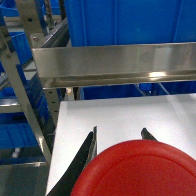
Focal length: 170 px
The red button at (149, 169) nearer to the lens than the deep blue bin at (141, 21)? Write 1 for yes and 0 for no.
1
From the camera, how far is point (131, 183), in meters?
around 0.061 meters
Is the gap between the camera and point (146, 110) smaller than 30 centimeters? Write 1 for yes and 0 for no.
0
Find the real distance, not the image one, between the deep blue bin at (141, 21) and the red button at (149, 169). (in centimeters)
around 35.0 centimeters
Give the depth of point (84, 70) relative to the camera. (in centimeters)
around 40.0 centimeters
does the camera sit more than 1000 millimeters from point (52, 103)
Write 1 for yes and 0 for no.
0
